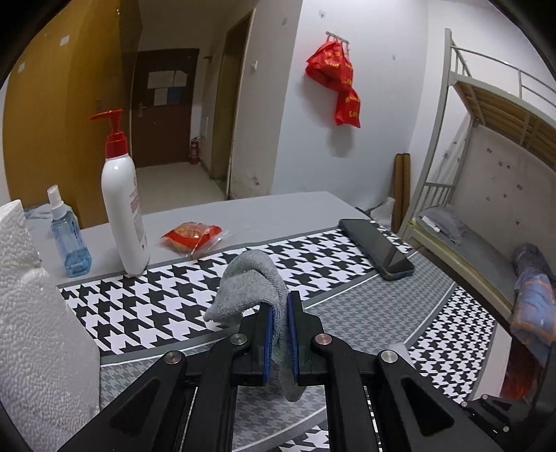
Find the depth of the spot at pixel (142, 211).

70.6 in.

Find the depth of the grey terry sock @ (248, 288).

4.9 in.

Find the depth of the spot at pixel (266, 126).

50.7 in.

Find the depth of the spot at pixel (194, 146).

121.4 in.

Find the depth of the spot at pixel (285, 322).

4.4 in.

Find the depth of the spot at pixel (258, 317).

3.8 in.

